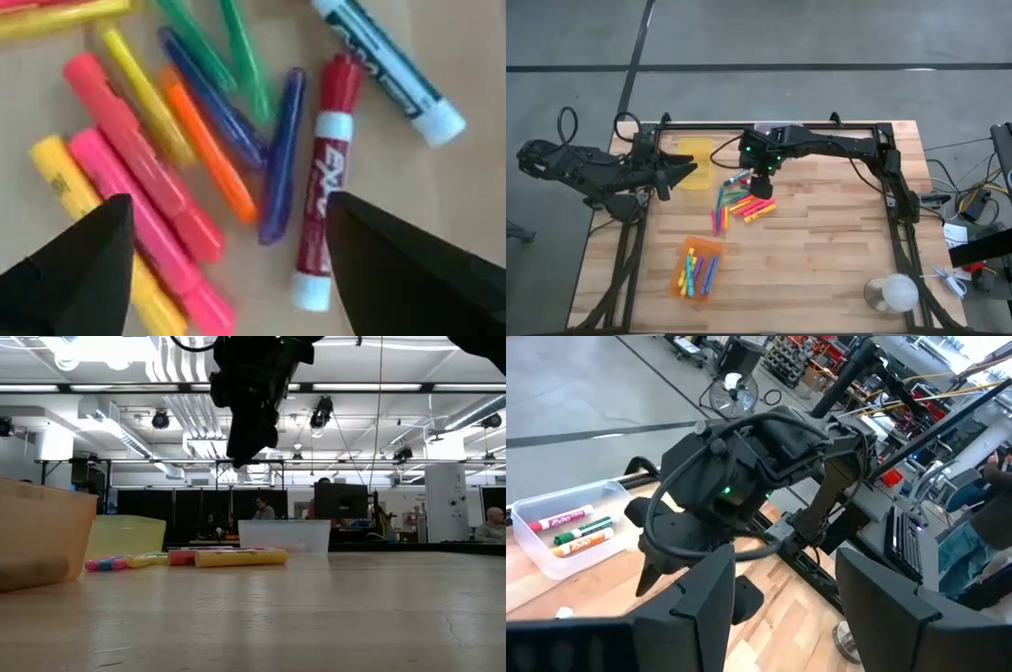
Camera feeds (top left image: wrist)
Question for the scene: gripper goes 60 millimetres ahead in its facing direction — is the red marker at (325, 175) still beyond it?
Yes
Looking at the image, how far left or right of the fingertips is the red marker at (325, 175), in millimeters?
52 right
